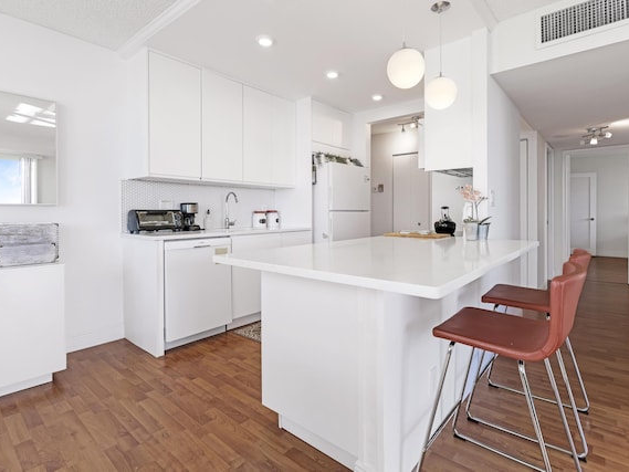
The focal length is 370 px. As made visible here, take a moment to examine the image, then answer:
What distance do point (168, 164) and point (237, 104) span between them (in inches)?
39.3

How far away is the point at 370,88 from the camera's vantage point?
3.86m

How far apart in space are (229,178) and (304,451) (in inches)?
103

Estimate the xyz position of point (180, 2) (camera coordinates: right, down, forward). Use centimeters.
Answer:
(-88, -154, 244)

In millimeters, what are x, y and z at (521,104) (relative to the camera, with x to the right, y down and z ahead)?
(2013, -1280, 3537)

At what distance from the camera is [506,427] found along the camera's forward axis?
186cm

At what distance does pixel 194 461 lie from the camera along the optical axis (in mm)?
1645

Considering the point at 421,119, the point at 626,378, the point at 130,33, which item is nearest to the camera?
the point at 626,378

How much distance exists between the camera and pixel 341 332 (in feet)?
4.91

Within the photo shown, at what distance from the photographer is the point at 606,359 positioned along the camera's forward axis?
106 inches

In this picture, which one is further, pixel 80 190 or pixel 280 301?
pixel 80 190

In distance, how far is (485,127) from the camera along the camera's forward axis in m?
2.71

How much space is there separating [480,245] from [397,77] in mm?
1078

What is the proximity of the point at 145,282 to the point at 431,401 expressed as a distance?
233 cm

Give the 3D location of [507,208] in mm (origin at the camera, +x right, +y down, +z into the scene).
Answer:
(1785, -254, 3354)

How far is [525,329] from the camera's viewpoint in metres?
1.44

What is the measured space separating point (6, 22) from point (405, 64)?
283 centimetres

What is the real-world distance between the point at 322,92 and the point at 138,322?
114 inches

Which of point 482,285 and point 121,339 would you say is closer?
point 482,285

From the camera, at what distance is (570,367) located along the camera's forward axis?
2.54 meters

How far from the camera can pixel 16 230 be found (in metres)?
2.55

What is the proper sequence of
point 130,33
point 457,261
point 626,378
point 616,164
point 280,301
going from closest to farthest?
point 457,261 → point 280,301 → point 626,378 → point 130,33 → point 616,164

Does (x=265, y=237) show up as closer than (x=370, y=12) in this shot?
No
